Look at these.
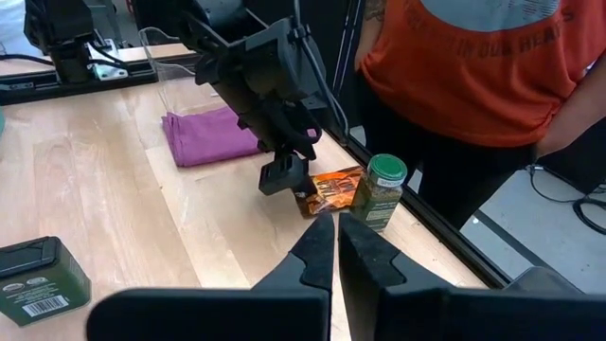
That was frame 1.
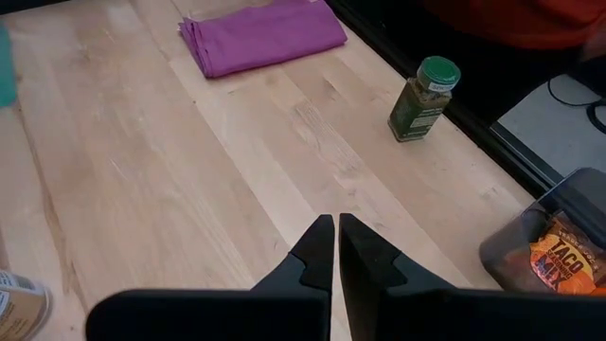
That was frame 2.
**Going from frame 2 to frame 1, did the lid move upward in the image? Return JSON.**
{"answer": "no"}

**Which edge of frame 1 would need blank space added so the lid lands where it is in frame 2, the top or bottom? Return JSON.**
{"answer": "bottom"}

